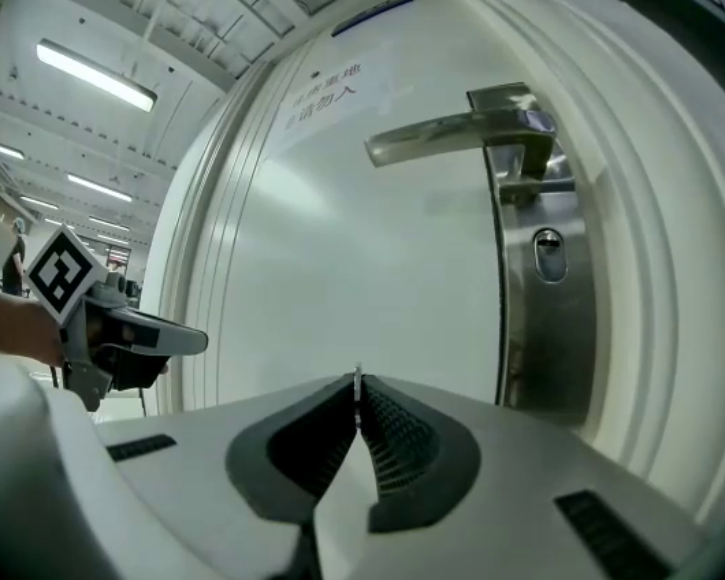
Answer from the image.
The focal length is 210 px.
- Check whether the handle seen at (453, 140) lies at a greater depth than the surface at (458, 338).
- no
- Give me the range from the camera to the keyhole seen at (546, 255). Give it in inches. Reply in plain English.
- Looking through the camera, the keyhole seen at (546, 255) is about 4.8 inches away.
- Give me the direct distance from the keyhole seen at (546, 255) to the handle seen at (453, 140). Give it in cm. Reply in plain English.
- The estimated distance from the handle seen at (453, 140) to the keyhole seen at (546, 255) is 10.6 centimetres.
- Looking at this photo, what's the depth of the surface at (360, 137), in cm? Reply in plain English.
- The estimated depth of the surface at (360, 137) from the camera is 24.3 centimetres.
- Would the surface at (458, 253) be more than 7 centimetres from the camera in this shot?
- yes
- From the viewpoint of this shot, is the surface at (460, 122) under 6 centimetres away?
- no
